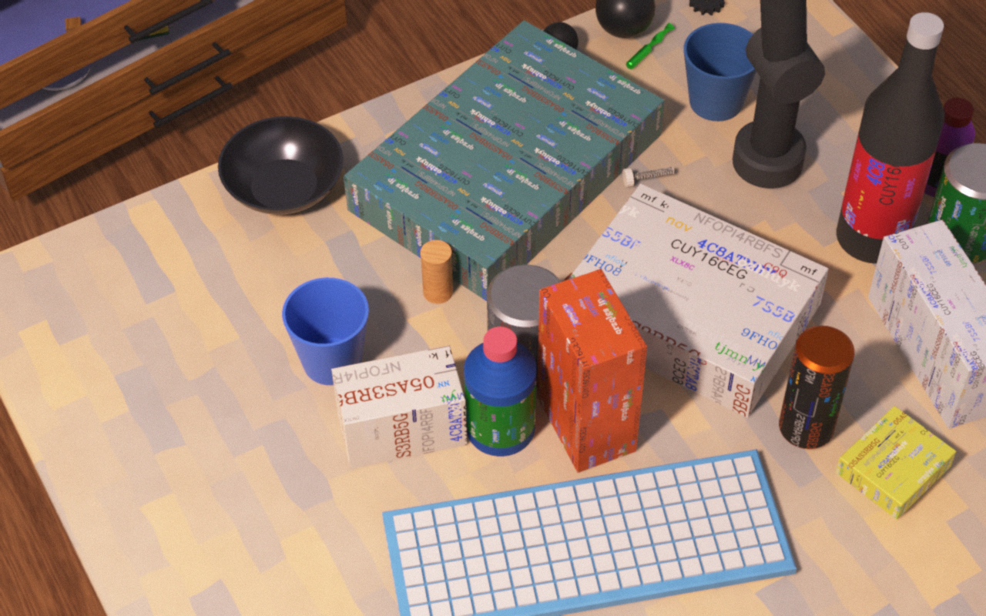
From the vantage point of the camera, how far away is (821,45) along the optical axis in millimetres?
2022

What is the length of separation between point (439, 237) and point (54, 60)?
4.018 ft

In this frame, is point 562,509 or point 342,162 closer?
point 562,509

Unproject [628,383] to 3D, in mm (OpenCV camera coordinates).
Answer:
(121, 67, 1594)

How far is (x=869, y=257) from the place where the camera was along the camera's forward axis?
182.6cm

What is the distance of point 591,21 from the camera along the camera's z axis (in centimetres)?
204.8

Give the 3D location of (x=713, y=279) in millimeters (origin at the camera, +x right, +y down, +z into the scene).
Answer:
(216, -28, 1746)

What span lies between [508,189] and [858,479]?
46.0cm

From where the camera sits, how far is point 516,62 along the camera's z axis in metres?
1.931

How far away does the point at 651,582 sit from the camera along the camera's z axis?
5.231ft

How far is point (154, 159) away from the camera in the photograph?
3.097 meters

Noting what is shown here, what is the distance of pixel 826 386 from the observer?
5.275ft

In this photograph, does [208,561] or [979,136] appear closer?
[208,561]

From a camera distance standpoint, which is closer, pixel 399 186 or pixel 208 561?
pixel 208 561

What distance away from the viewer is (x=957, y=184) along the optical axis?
5.751ft

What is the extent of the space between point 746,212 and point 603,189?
15.3cm

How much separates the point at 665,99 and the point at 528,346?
0.427 meters
